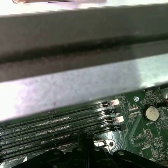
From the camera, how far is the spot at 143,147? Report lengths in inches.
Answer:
7.3
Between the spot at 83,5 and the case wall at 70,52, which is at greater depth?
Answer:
spot at 83,5
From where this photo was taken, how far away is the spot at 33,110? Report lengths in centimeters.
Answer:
2.4
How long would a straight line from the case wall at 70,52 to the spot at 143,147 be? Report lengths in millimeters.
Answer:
199
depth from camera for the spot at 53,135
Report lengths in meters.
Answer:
0.161
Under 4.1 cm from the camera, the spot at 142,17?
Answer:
Yep.
